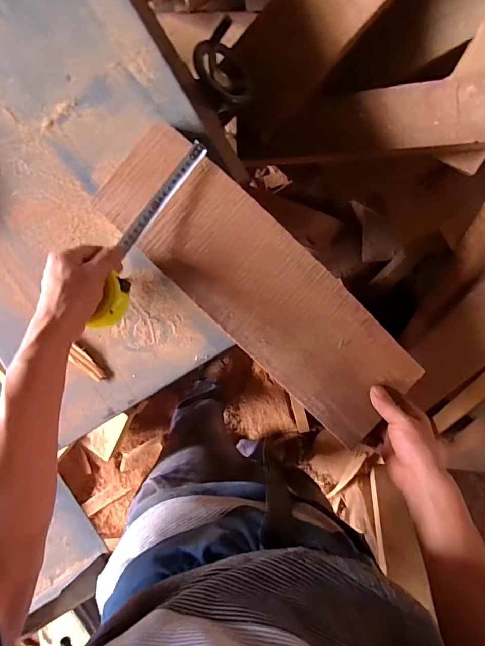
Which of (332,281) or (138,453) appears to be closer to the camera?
(332,281)

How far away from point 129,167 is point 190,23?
84.1cm

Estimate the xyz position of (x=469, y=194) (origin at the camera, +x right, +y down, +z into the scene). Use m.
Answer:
(0.449, -0.254, 0.802)

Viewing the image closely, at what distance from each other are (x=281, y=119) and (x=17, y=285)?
0.53 meters

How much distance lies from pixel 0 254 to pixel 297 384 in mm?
438

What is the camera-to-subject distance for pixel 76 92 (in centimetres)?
54.6

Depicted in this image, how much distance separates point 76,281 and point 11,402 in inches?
5.50

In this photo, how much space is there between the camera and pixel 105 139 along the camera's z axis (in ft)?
1.81

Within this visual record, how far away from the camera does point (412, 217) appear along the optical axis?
884mm

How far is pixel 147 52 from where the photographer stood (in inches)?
21.66

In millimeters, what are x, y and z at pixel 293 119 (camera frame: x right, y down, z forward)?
(94, -373, 745)

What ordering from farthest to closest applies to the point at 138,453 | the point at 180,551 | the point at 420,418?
the point at 138,453 > the point at 420,418 > the point at 180,551

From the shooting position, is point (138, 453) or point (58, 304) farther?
point (138, 453)

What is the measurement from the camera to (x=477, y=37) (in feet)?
2.31

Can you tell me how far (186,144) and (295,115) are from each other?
307mm

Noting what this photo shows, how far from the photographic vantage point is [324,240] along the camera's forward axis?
1.21m

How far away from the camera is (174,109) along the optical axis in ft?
1.81

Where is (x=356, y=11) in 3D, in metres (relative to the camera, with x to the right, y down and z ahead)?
(0.190, -0.517, 0.672)

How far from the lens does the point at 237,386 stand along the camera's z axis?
49.70 inches

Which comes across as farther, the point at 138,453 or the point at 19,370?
the point at 138,453

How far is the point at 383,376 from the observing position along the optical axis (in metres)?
0.56

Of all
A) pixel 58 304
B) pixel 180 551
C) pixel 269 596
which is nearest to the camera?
pixel 269 596

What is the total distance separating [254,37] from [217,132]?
19.7cm
